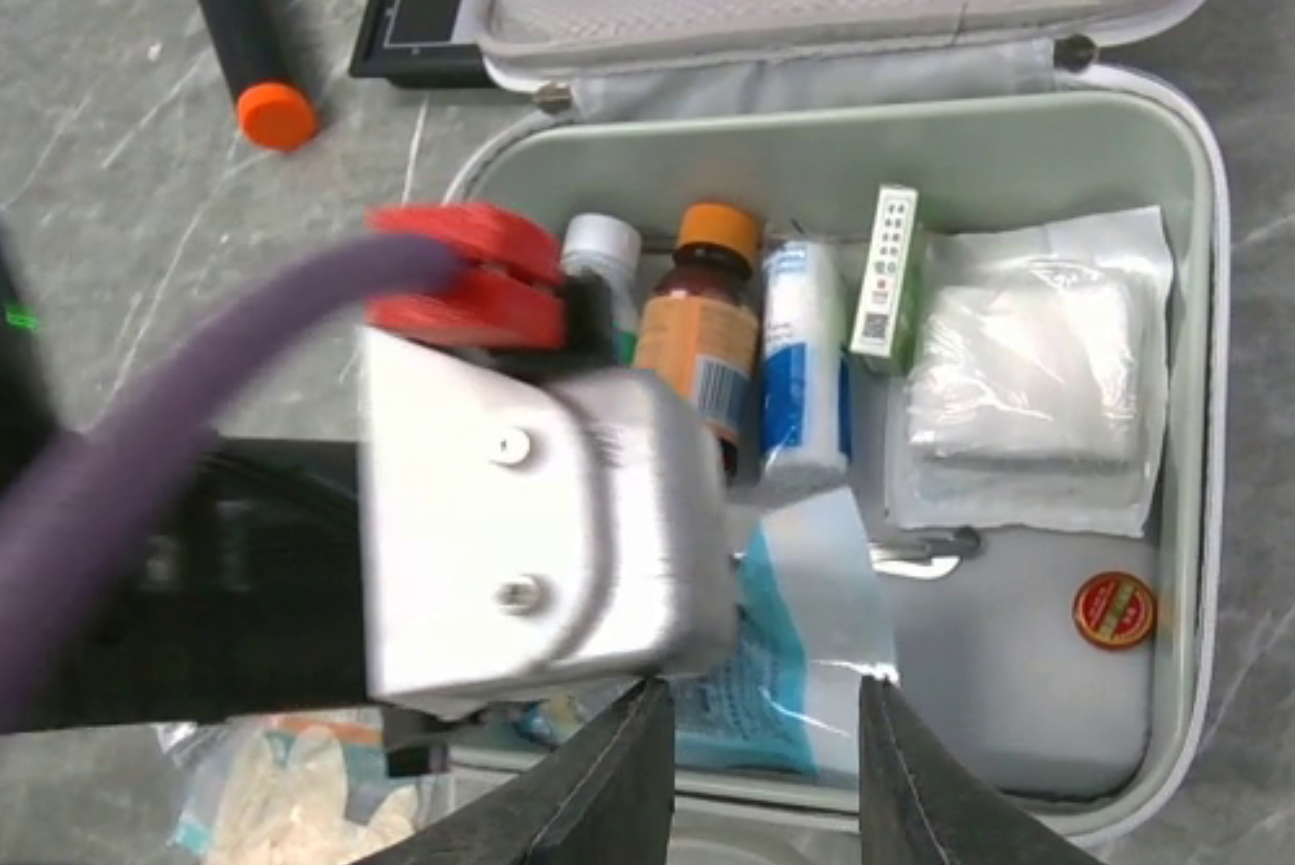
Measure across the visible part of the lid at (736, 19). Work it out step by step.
Physical size: about 23.6 cm
Edge pixels: (476, 19), (1182, 19)
Apparent size = 1182 - 476 = 706 px
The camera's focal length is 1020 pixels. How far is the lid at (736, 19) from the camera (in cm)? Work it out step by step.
Distance from the camera = focal length * physical size / apparent size = 1020 * 23.6 / 706 = 34.1 cm
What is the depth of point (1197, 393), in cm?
27.5
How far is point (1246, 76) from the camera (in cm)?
37.3
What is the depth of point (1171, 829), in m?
0.328
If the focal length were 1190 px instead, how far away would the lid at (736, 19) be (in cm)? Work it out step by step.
Distance from the camera = focal length * physical size / apparent size = 1190 * 23.6 / 706 = 39.8 cm
